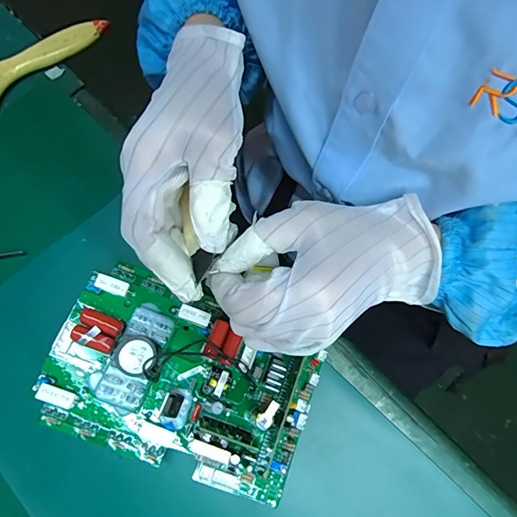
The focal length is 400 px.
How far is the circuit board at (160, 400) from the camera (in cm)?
26.9
